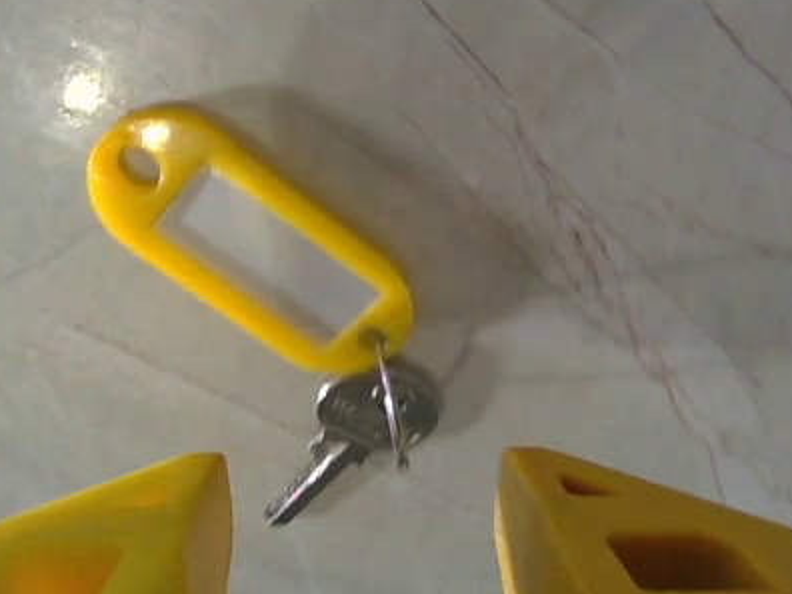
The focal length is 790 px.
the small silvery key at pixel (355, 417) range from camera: 0.12 m
